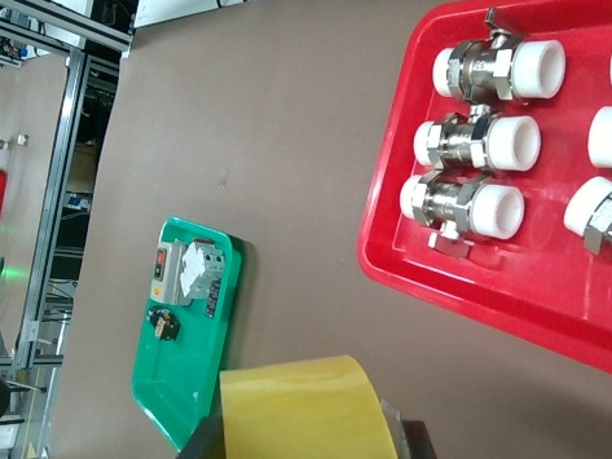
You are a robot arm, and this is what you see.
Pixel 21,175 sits 2333 mm from the camera.
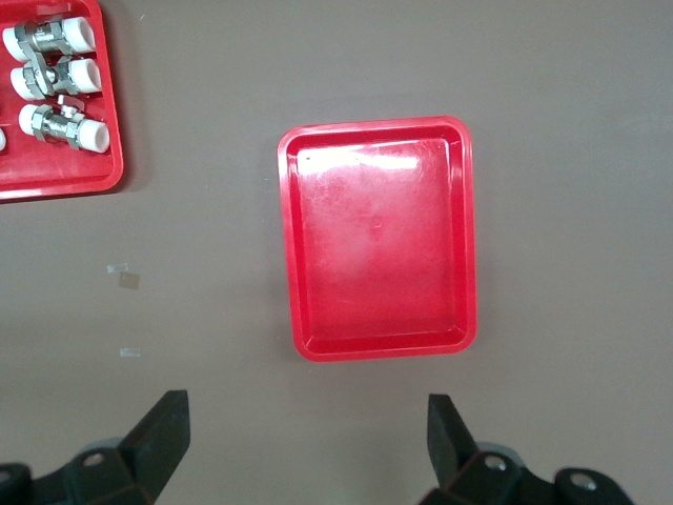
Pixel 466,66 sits 564 mm from the camera.
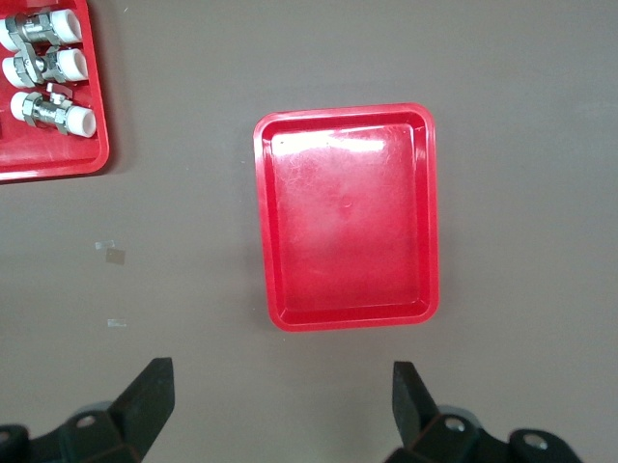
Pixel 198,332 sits 614 mm from the camera.
